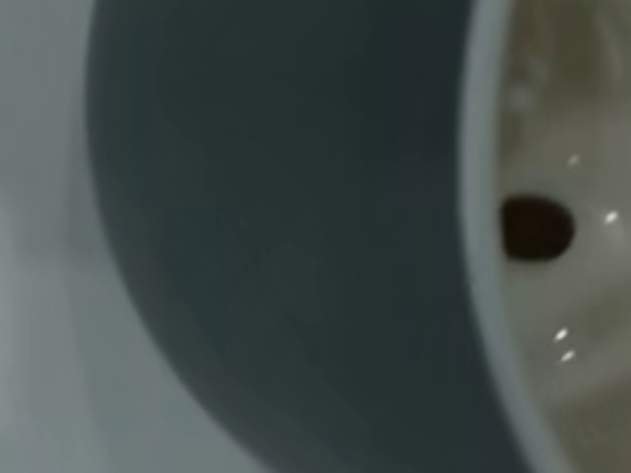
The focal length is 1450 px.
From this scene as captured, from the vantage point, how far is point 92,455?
17.4cm

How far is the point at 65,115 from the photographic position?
6.63 inches

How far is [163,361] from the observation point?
17.6 centimetres

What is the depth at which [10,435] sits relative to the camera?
0.171 m

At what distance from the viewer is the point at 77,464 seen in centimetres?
17.4

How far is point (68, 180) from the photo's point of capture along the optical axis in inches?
6.67

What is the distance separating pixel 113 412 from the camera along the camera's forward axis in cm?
17.5

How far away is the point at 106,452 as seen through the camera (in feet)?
0.574

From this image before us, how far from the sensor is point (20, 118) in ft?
0.546
